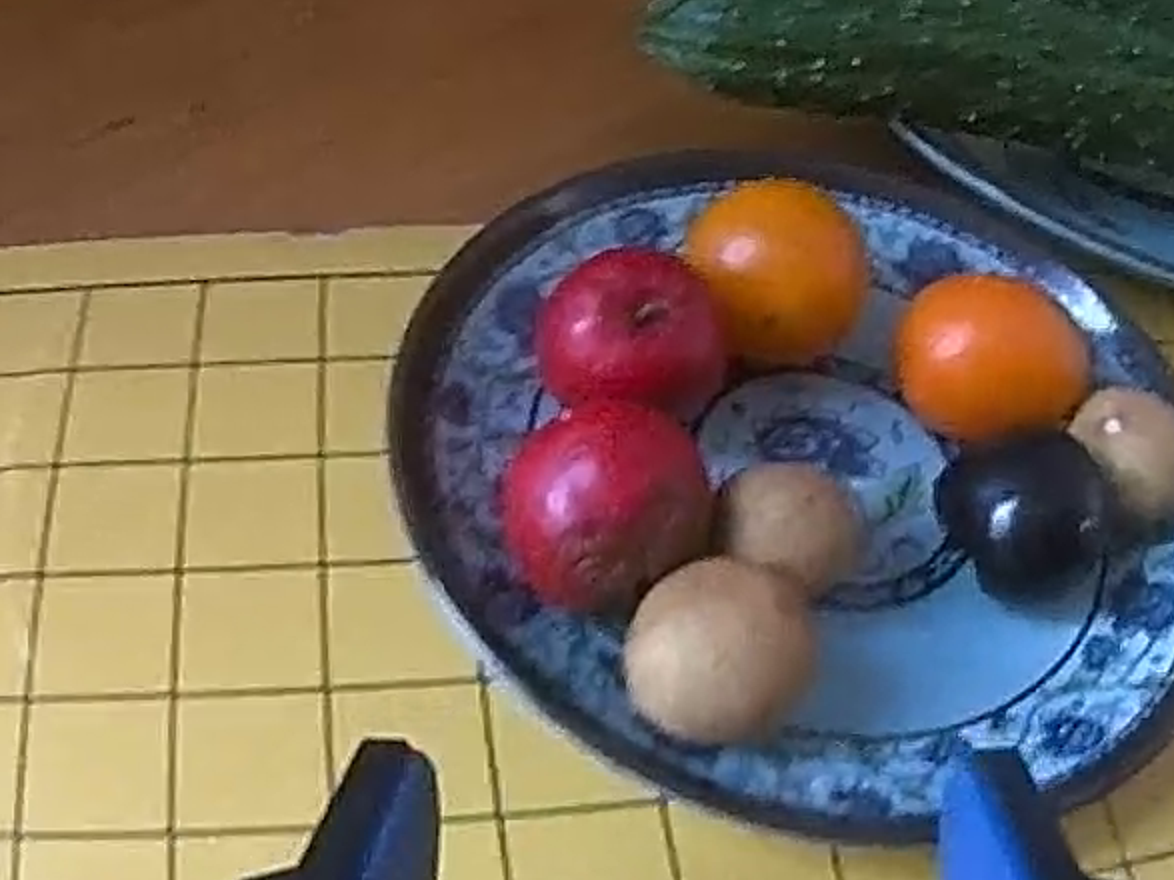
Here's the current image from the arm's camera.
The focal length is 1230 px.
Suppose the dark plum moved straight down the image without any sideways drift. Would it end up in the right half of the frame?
yes
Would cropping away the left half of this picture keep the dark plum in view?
yes
